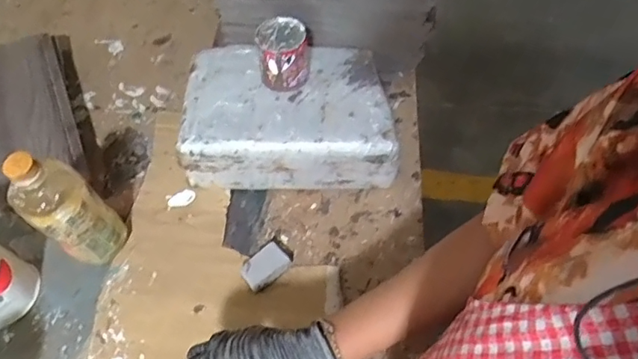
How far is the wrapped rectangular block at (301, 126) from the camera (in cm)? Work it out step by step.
Edges: (177, 140), (398, 140)
True span ≈ 31.3 cm
Span in the image = 398 − 177 = 221 px
Focal length ≈ 510 px
Depth = focal length × true span / span in the image = 510 × 31.3 / 221 = 72.2 cm
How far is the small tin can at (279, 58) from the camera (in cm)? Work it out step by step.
Edges: (282, 16), (282, 91)
True span ≈ 10.0 cm
Span in the image = 91 − 16 = 75 px
Depth = focal length × true span / span in the image = 510 × 10.0 / 75 = 68.0 cm
